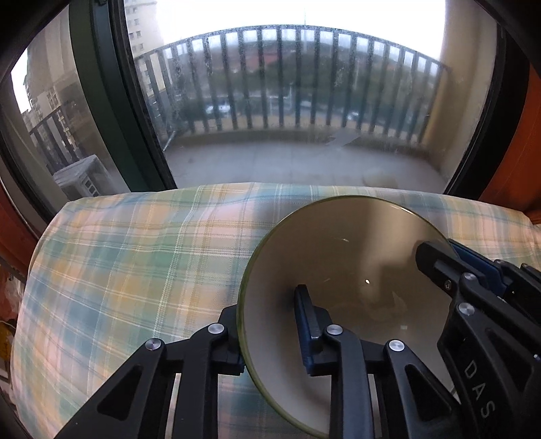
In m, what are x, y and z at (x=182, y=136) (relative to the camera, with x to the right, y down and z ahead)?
(-0.187, -0.204, 0.364)

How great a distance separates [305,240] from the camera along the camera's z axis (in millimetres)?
117

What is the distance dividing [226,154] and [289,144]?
0.437 ft

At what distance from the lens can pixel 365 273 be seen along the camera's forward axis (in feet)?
0.43

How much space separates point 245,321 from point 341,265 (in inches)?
3.10

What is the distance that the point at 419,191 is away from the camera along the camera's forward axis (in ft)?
0.64

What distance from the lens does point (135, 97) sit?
262 mm

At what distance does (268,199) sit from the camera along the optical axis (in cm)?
20.0

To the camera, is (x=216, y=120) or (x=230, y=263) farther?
(x=216, y=120)

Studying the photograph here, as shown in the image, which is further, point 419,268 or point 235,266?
point 235,266

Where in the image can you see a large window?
(287, 101)

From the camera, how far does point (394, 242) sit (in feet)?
0.38

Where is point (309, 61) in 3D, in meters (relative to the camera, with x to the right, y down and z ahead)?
(0.056, -0.267, 0.231)

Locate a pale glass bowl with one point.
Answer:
[355, 257]

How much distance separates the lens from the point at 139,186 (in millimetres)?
380

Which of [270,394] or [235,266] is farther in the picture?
[235,266]

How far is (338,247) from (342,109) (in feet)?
0.95

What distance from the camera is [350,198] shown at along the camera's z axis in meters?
0.12

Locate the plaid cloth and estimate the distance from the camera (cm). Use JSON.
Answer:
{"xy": [135, 253], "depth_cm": 17.2}
